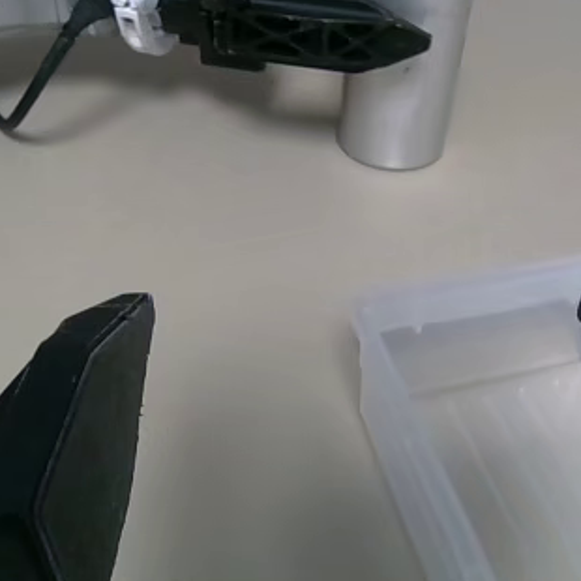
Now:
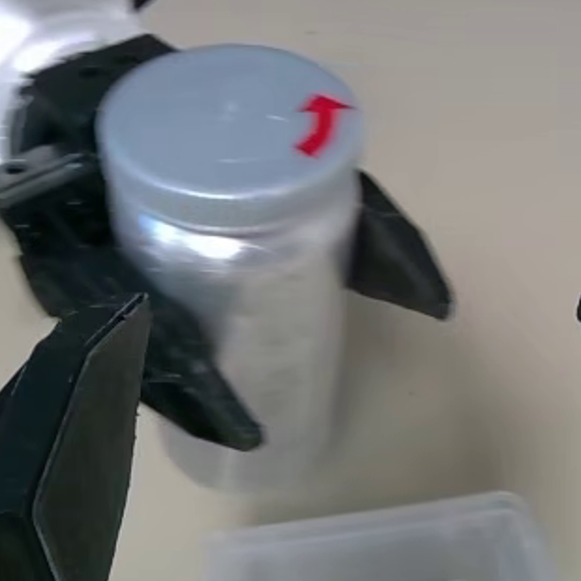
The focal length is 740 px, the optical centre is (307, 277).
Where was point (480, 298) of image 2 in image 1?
[524, 151]
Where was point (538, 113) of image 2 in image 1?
[527, 24]
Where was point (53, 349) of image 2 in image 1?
on the gripper
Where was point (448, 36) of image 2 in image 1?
out of view
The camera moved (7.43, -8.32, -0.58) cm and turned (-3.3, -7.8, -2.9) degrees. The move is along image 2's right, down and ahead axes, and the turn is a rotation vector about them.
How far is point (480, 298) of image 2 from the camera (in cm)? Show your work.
In image 1: (524, 151)
Lens distortion: small
Without the rotation = (524, 151) rotated by (3.3, 7.8, 2.9) degrees = (650, 113)
Disparity in y = 113 - 298 = -185 px
Pixels from centre = 113 - 277 = -164 px
Depth = (focal length × move down - pixels from centre × move ahead) / disparity = (740 × (-8.32) - (-164) × (-0.58)) / (-185) = (-6156.8 - 95.12) / (-185) = -6251.92 / (-185) = 33.8 cm
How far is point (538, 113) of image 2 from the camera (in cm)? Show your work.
In image 1: (527, 24)
Lens distortion: small
Without the rotation = (527, 24) rotated by (3.3, 7.8, 2.9) degrees = (663, -25)
Disparity in y = -25 - 113 = -138 px
Pixels from centre = -25 - 277 = -302 px
Depth = (focal length × move down - pixels from centre × move ahead) / disparity = (740 × (-8.32) - (-302) × (-0.58)) / (-138) = (-6156.8 - 175.16) / (-138) = -6331.96 / (-138) = 45.9 cm
